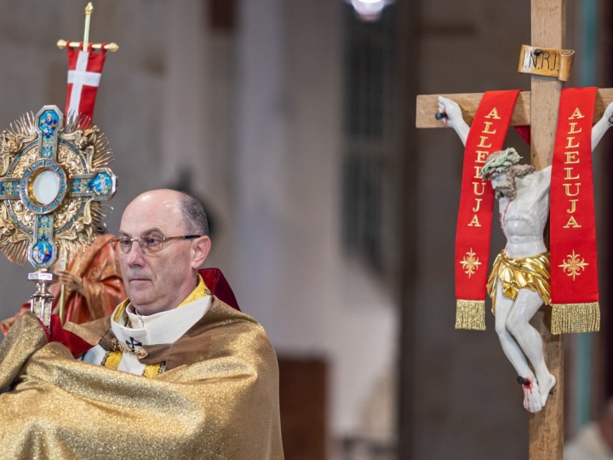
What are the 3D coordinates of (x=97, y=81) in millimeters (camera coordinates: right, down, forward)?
(-564, -401, 6802)

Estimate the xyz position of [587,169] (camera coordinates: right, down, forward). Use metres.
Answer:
(0.65, -0.14, 5.86)

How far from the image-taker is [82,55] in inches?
266

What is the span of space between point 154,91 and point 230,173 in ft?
34.9

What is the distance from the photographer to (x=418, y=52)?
1296cm

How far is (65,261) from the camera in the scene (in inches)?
255

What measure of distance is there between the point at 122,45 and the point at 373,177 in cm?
1478

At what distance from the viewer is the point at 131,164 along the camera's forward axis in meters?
11.6

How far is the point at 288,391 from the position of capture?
19704 mm

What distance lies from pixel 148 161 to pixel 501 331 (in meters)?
6.02

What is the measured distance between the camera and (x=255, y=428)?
5.93m

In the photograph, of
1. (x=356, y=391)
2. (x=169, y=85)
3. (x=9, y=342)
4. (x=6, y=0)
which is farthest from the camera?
(x=356, y=391)

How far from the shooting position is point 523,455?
1252cm

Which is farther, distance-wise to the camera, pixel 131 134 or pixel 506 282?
pixel 131 134

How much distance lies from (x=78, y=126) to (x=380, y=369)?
63.2 ft

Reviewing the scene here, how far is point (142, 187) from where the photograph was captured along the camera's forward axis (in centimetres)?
1160

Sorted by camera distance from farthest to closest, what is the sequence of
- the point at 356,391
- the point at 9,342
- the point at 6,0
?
the point at 356,391
the point at 6,0
the point at 9,342

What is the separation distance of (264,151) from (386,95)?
356cm

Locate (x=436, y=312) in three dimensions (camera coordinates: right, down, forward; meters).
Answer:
(0.67, 0.42, 12.96)

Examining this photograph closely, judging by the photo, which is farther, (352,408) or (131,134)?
(352,408)

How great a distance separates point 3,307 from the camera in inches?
421

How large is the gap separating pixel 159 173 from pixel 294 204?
12325 millimetres

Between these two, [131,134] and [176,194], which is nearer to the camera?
[176,194]
